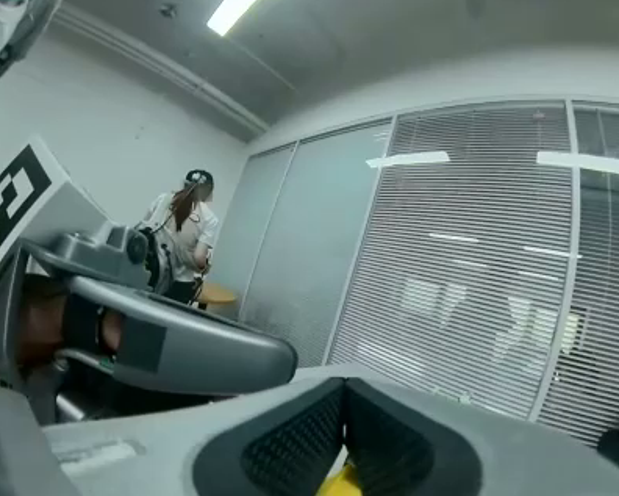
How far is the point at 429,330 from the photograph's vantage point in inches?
40.12

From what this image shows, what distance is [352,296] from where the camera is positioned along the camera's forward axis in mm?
1411

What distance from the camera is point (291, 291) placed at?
1.838 m

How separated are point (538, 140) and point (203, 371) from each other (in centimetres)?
157.0

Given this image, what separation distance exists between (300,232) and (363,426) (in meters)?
1.906

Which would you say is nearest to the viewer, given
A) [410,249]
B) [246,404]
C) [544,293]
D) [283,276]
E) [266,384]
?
[246,404]

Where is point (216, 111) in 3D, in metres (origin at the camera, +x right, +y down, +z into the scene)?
(-1.390, -1.967, 3.160)

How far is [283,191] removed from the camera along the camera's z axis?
237.2 cm

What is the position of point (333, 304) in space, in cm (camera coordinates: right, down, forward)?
(15.4, 36.8, 150.5)

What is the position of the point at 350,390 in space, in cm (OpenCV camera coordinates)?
(1.6, 6.1, 9.0)

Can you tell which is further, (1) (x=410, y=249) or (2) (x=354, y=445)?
(1) (x=410, y=249)

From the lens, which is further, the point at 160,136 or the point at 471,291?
the point at 160,136

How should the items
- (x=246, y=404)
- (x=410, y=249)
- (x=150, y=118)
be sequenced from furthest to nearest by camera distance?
1. (x=150, y=118)
2. (x=410, y=249)
3. (x=246, y=404)

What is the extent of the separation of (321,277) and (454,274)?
0.901m

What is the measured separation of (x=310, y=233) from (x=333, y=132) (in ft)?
3.349

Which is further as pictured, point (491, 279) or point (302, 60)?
point (302, 60)

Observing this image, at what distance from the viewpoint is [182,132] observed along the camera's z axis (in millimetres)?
2927

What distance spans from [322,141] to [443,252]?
5.307ft

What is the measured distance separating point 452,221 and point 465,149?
1.545 ft

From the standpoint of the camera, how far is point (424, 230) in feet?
3.932

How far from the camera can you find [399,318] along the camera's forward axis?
3.788 feet

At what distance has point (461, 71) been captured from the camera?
1.287 meters

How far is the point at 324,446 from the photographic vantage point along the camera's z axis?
0.080m
